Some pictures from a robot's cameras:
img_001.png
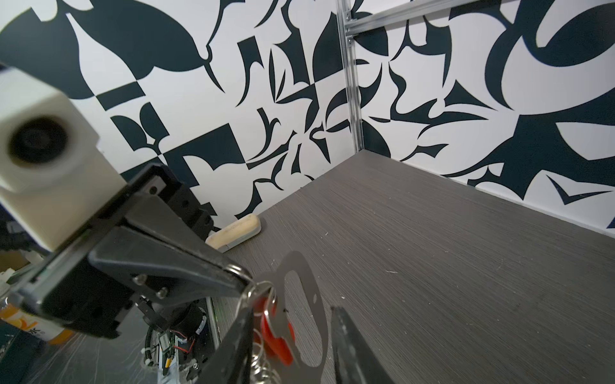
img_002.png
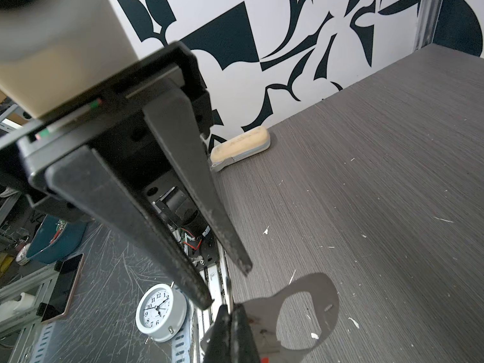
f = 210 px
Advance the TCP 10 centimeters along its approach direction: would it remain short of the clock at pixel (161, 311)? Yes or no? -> yes
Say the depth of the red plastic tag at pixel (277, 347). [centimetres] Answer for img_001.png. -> Estimated at 10.7 centimeters.
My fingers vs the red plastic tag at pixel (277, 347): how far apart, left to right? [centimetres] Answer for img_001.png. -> About 0.7 centimeters to the left, I think.
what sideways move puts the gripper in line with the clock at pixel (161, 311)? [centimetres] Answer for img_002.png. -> 12.3 centimeters to the left.
